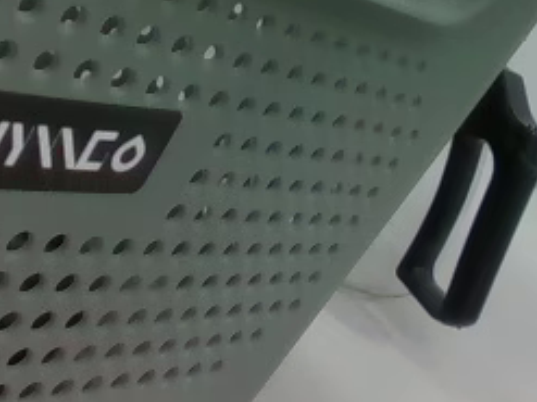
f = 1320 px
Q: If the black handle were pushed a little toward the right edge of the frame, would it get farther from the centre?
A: yes
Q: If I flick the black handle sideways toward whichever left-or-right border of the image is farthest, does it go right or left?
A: left
